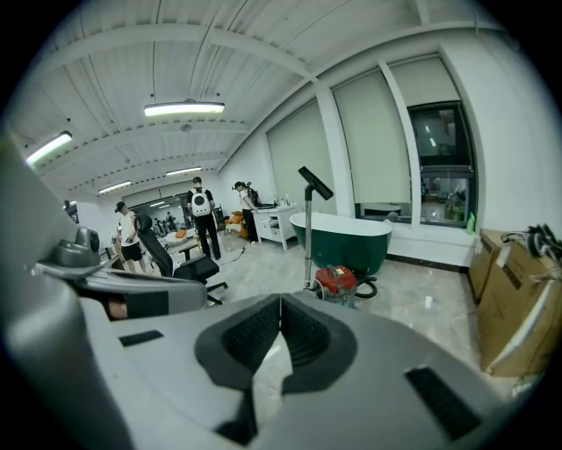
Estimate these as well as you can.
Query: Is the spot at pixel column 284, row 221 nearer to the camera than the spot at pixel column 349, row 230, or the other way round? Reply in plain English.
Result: The spot at pixel column 349, row 230 is closest.
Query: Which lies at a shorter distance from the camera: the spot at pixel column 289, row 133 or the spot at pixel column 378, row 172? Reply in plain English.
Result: Closer: the spot at pixel column 378, row 172
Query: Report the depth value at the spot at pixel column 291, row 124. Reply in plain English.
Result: It's roughly 2.21 metres from the lens.
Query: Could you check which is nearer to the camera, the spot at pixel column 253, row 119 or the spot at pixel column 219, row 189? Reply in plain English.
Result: The spot at pixel column 253, row 119 is closest.
